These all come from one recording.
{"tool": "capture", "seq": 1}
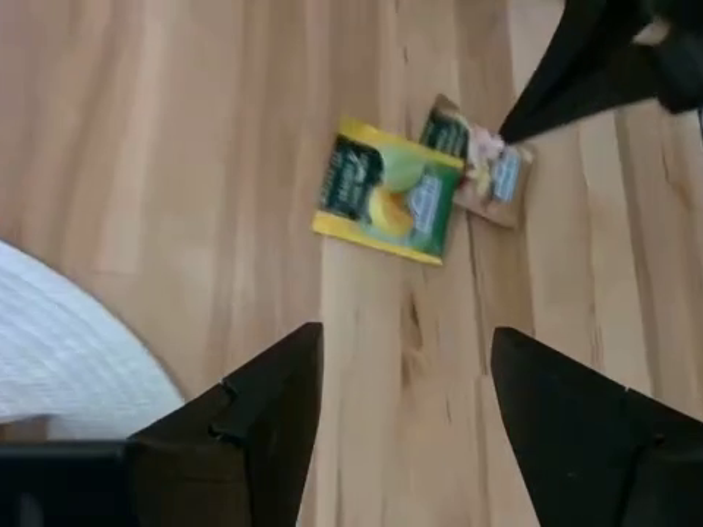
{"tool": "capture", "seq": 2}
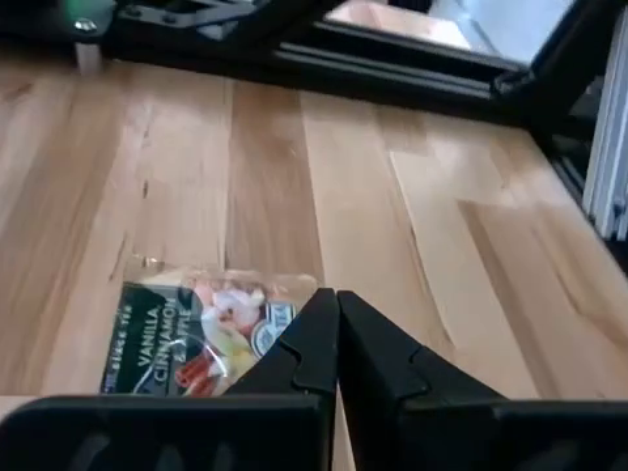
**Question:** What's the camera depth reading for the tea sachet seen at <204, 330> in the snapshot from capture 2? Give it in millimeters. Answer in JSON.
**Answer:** {"result_mm": 157}

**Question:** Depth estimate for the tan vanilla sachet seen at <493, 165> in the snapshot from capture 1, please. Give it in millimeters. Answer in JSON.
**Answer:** {"result_mm": 298}

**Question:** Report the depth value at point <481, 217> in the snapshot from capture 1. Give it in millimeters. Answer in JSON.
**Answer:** {"result_mm": 291}

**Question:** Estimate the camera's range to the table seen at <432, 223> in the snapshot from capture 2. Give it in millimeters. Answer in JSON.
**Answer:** {"result_mm": 237}

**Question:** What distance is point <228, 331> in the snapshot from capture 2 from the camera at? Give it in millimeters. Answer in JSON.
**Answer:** {"result_mm": 159}

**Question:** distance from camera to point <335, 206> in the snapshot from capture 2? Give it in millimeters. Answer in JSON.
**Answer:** {"result_mm": 225}

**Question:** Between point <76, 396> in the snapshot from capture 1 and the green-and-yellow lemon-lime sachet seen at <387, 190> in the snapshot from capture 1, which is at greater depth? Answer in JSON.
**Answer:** {"result": "green-and-yellow lemon-lime sachet seen at <387, 190> in the snapshot from capture 1"}

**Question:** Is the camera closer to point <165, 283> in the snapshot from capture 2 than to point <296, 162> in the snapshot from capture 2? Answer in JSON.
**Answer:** {"result": true}

